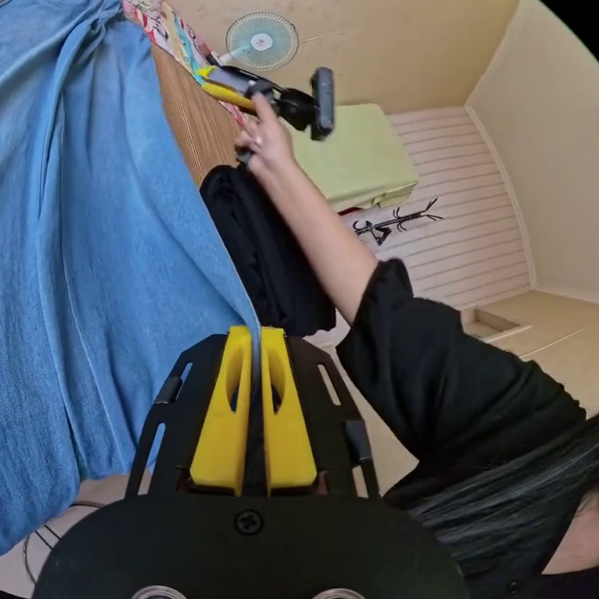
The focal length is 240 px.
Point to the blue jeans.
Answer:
(15, 255)

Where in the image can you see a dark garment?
(270, 255)

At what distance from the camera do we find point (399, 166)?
76.66 inches

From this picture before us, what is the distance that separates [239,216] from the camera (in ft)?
1.52

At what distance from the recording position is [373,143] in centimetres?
189.8

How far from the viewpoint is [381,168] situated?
1940 mm

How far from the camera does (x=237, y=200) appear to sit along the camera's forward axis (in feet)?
1.50

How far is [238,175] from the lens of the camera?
447 millimetres

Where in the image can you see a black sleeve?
(447, 376)

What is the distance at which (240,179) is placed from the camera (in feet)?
1.49
